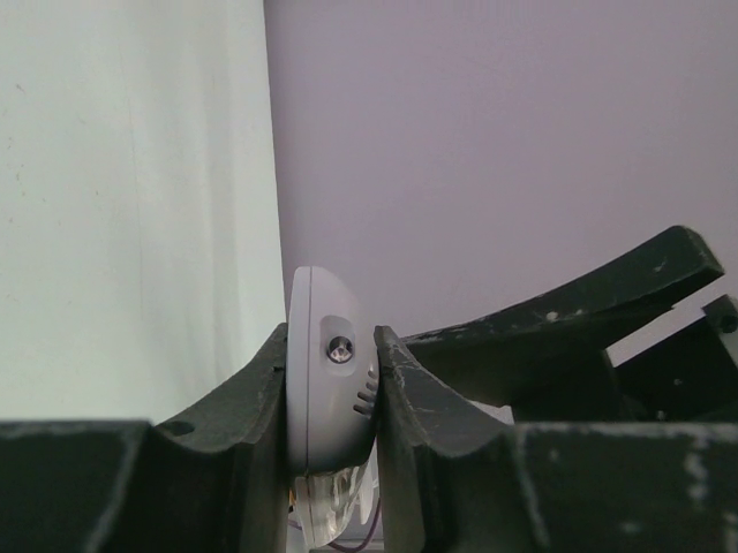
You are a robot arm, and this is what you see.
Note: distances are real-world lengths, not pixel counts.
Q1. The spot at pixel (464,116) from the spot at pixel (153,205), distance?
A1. 58.6 centimetres

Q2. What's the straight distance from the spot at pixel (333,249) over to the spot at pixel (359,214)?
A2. My estimate is 7.5 centimetres.

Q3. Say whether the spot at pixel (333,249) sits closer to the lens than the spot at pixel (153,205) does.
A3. No

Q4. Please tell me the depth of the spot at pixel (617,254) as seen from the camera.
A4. 81.9 centimetres.

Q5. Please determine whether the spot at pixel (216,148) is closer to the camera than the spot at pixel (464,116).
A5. Yes

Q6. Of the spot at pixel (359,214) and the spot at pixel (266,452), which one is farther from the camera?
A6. The spot at pixel (359,214) is the more distant one.

